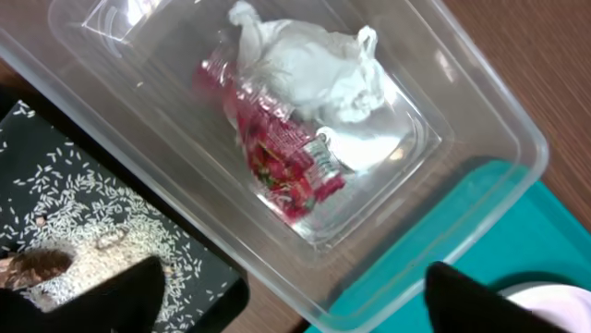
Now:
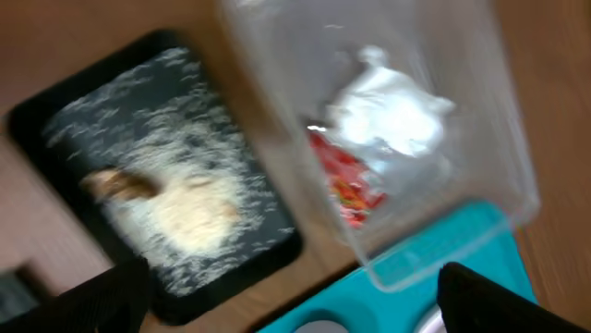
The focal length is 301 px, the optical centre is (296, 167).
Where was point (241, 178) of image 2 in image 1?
[158, 223]
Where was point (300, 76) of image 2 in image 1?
[179, 79]
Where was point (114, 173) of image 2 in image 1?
[10, 260]
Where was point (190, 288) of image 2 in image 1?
out of view
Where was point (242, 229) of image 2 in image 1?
[183, 281]
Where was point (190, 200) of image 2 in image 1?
[109, 263]
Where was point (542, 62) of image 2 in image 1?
out of view
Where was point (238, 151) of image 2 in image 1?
[139, 194]
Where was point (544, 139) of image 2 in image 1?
[562, 44]
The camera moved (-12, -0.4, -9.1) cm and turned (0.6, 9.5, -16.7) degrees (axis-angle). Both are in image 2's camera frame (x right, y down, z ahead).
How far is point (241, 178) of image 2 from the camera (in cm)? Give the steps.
In image 1: (158, 223)
Lens distortion: small
Without the rotation = (158, 223) rotated by (-0.6, -9.5, 16.7) degrees = (80, 178)
Parallax in x = 80 − 241 = -161 px
Pixels from centre = 80 − 296 = -216 px
Depth = (focal length × move right − pixels from centre × move ahead) ÷ parallax = (301 × (-12) − (-216) × (-9.1)) ÷ (-161) = (-3612 − 1965.6) ÷ (-161) = -5577.6 ÷ (-161) = 34.6 cm
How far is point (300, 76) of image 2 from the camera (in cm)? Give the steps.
In image 1: (179, 79)
Lens distortion: small
Without the rotation = (179, 79) rotated by (-0.6, -9.5, 16.7) degrees = (152, 36)
Parallax in x = 152 − 300 = -148 px
Pixels from centre = 152 − 296 = -144 px
Depth = (focal length × move right − pixels from centre × move ahead) ÷ parallax = (301 × (-12) − (-144) × (-9.1)) ÷ (-148) = (-3612 − 1310.4) ÷ (-148) = -4922.4 ÷ (-148) = 33.3 cm
